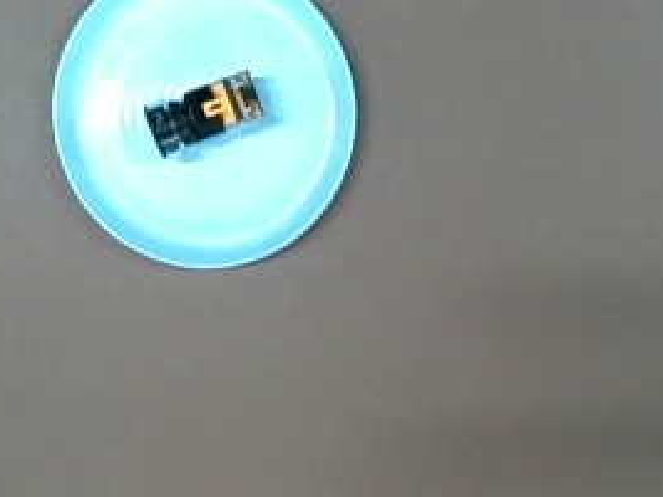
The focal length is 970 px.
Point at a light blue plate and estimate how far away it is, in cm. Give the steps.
Location: (192, 21)
Endpoints: (53, 111), (353, 111)
Apparent size = 353 - 53 = 300 px
Actual size ~ 18.3 cm
Distance from the camera = focal length * actual size / apparent size = 970 * 18.3 / 300 = 59.2 cm
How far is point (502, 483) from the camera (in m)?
0.645
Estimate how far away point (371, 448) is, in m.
0.642
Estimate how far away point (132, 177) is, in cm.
60.4
